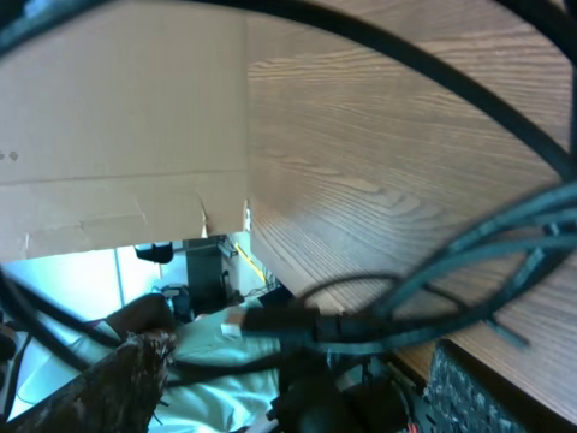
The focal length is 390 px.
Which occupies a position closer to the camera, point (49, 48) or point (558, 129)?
point (558, 129)

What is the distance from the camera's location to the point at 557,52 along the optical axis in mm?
275

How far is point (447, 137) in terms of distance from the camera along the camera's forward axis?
37.5 cm

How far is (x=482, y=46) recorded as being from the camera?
0.328 m

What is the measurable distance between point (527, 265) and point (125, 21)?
2.450 feet

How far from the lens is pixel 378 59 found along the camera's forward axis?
1.481ft

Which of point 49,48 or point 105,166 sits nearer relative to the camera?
point 49,48

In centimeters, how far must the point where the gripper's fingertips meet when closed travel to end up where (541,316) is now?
30.2

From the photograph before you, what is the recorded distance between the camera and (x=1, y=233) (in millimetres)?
716

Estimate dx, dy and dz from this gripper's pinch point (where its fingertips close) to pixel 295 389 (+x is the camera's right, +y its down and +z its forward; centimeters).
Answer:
(0.4, 14.6, 31.3)

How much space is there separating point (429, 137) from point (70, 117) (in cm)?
63.6

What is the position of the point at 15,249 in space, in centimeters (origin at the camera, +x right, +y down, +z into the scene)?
(-50.5, 6.1, 73.3)

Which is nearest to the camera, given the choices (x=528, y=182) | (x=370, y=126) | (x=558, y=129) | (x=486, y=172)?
(x=558, y=129)

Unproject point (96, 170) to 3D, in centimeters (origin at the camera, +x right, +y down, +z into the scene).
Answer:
(-36.8, -8.9, 75.9)

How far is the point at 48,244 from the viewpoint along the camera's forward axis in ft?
2.483

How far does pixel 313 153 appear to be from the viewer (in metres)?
0.617

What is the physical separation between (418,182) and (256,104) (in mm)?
476

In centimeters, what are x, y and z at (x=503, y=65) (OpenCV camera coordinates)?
(17.7, -12.5, 31.3)

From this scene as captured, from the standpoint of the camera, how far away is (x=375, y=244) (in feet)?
1.639

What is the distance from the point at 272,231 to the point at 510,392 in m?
0.746

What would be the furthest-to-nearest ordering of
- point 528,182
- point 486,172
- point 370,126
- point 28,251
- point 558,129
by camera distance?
point 28,251, point 370,126, point 486,172, point 528,182, point 558,129

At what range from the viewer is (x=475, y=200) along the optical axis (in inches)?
13.96

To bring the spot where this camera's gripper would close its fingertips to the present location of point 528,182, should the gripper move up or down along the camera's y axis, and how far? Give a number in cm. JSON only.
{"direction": "up", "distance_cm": 6.2}

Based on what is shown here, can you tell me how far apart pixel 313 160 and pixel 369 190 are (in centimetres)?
15.0

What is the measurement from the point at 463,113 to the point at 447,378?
0.328m

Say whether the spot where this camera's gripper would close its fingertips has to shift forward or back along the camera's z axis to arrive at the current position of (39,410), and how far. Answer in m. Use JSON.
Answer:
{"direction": "back", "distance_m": 0.034}

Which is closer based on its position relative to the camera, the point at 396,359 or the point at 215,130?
the point at 396,359
